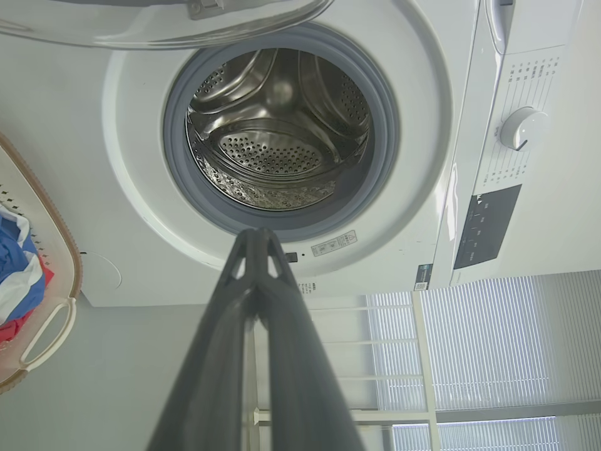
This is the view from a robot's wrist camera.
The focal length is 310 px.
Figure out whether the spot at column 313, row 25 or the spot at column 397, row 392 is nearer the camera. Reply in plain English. The spot at column 313, row 25 is closer.
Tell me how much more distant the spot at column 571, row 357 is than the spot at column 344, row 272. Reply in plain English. Around 1263 millimetres deeper.
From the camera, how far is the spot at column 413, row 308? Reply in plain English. Estimated at 2010 millimetres.
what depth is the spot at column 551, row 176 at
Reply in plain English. The camera is 492 millimetres from the spot at column 551, row 176.
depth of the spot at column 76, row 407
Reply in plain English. Close to 594 millimetres.
